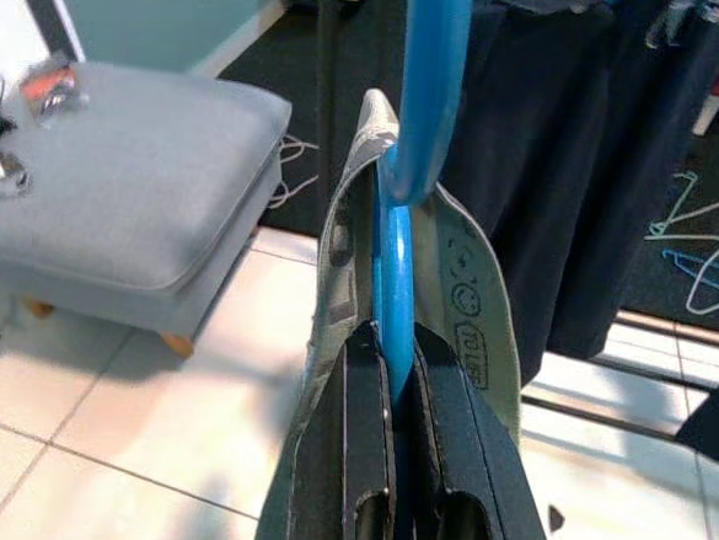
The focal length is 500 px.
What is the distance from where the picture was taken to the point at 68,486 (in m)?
0.81

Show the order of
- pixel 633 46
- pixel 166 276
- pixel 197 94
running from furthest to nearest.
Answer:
pixel 197 94
pixel 166 276
pixel 633 46

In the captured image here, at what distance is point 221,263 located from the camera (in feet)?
2.94

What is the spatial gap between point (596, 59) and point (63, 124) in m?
0.89

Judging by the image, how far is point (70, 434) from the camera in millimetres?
865

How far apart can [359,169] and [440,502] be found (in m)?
0.07

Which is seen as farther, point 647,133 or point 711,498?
point 711,498

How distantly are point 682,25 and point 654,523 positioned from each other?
79.9 cm

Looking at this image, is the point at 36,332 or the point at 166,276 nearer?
the point at 166,276

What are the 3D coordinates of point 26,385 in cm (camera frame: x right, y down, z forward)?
(-63.5, 22.0, 92.4)

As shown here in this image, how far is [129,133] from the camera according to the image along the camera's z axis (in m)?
0.87

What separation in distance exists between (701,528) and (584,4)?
89.0 cm

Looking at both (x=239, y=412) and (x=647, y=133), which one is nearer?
(x=647, y=133)

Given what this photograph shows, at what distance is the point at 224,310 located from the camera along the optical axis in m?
1.06

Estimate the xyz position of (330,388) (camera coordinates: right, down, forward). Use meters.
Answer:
(-0.005, 0.019, 0.081)

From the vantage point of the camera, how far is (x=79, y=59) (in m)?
1.11

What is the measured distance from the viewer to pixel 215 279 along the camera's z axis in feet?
2.95

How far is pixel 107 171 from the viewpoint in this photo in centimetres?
79.6

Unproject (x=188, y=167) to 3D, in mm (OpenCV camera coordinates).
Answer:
(-283, -168, 813)

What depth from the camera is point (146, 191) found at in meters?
0.77

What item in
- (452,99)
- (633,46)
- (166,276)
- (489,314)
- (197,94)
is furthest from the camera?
(197,94)

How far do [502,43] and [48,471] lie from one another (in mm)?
934

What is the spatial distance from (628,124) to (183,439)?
819 mm
